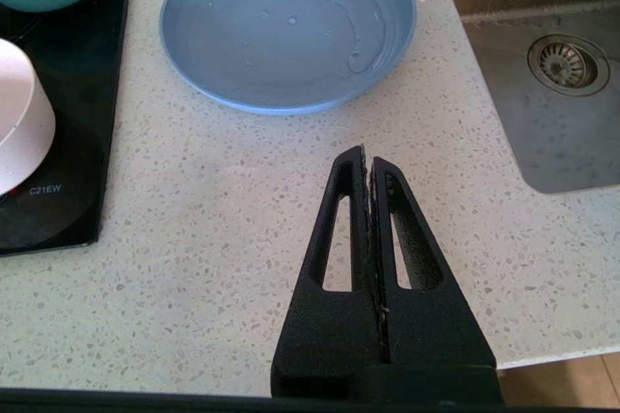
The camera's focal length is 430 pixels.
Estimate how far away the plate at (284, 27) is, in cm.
34.2
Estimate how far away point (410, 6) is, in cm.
34.5
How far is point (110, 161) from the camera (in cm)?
32.0
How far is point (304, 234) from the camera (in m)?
0.287
